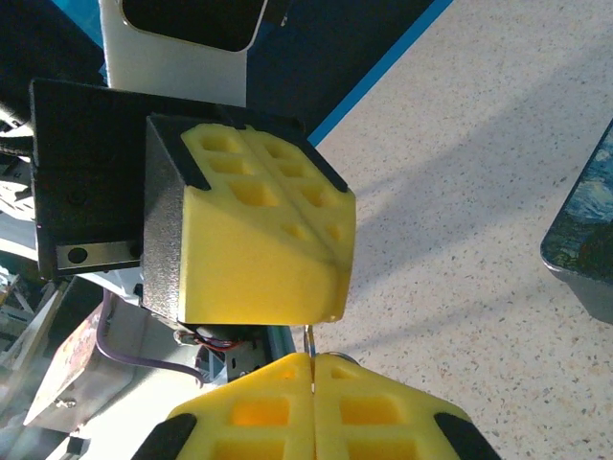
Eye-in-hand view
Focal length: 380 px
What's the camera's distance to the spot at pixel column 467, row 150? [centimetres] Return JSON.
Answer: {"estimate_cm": 39.0}
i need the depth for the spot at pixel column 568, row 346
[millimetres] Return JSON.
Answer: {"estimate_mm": 236}
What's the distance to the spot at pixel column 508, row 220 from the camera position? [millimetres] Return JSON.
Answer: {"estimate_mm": 313}
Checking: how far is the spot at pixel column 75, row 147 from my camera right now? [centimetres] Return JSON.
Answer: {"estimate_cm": 11.1}
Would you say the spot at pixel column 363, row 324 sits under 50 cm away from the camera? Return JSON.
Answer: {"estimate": true}
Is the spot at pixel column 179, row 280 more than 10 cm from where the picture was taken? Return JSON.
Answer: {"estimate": false}
